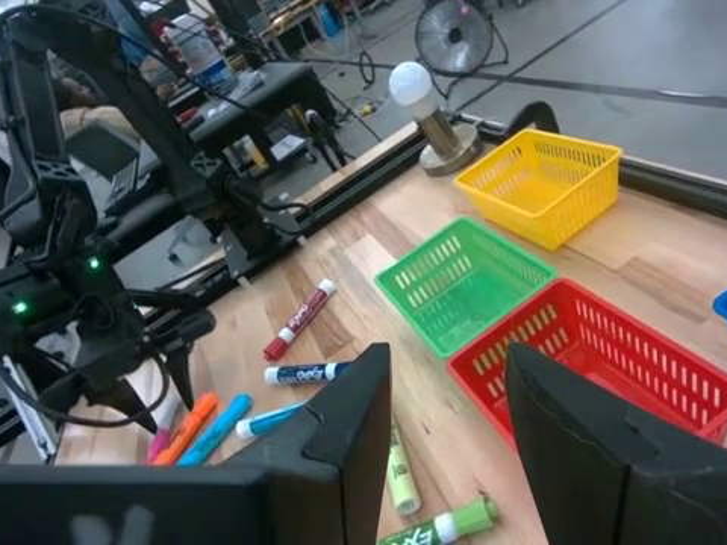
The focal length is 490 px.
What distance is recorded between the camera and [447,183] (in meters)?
0.678

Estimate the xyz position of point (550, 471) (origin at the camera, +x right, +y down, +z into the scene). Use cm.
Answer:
(3.1, 3.3, 7.9)

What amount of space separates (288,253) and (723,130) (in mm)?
1891

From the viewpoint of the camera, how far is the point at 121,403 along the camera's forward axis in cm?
53.2

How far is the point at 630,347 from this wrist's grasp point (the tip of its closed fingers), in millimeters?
256

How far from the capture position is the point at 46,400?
1.667ft

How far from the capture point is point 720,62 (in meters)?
2.116

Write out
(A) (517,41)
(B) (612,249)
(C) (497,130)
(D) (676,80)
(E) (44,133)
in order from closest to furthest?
(B) (612,249)
(E) (44,133)
(C) (497,130)
(D) (676,80)
(A) (517,41)

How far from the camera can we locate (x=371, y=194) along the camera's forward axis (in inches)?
30.39

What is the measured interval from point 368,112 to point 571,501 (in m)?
3.743

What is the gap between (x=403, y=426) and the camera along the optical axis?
40.0 cm

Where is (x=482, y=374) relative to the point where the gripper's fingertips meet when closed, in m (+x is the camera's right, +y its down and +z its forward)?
(0.069, 0.057, 0.250)

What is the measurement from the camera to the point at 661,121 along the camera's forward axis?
2.020 metres

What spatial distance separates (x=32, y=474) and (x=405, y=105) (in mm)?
677

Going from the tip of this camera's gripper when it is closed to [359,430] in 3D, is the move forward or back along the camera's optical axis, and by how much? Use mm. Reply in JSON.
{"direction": "back", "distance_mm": 39}

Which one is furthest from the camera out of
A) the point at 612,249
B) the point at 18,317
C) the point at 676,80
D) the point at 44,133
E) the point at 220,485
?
the point at 676,80

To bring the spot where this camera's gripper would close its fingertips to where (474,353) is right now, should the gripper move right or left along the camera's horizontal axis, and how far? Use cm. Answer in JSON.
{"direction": "right", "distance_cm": 6.2}

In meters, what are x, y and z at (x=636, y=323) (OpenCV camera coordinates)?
(0.170, 0.032, 0.292)

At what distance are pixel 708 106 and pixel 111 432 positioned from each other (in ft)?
7.739

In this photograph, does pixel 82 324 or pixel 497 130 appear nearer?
pixel 82 324

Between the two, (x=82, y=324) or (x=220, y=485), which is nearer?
(x=220, y=485)

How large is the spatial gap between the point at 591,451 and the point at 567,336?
329 mm

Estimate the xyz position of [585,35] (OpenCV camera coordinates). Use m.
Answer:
(1.443, -1.542, 3.080)

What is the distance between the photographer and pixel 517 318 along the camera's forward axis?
1.157ft

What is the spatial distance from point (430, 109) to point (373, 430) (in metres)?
0.648

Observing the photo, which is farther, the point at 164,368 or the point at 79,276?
the point at 164,368

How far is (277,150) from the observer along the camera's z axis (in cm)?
360.3
